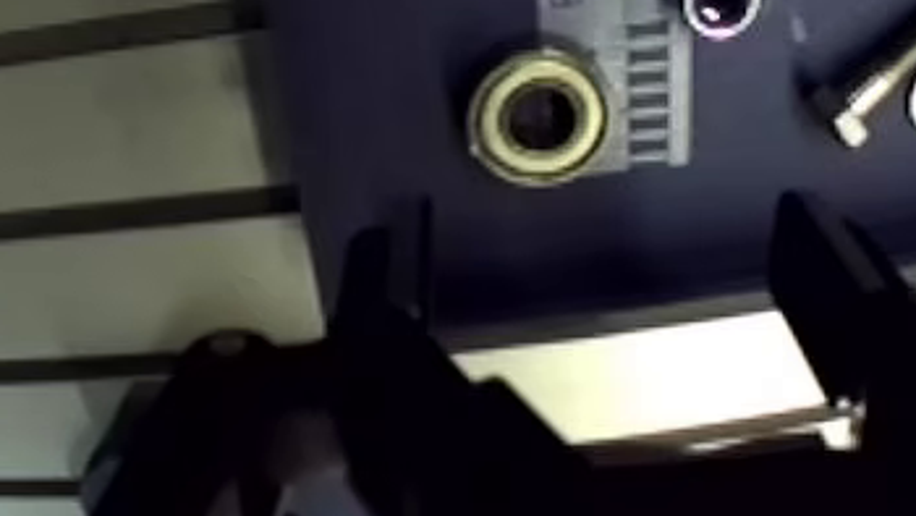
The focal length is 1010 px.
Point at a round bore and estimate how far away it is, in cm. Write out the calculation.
Location: (537, 111)
Edges: (469, 116), (605, 116)
Span in pixels = 605 - 469 = 136 px
Real span: about 3.1 cm
Distance = focal length * real span / span in pixels = 1010 * 3.1 / 136 = 23.0 cm
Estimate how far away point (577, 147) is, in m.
0.23
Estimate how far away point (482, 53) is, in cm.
23.2
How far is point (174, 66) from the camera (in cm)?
23.8
